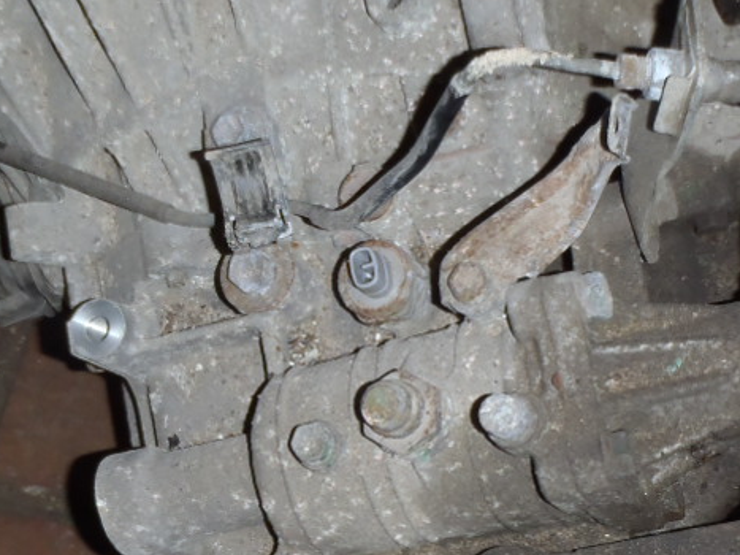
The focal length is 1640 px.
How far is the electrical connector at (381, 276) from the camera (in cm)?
56.0
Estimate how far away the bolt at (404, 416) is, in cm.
54.5
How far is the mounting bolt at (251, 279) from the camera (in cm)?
57.5
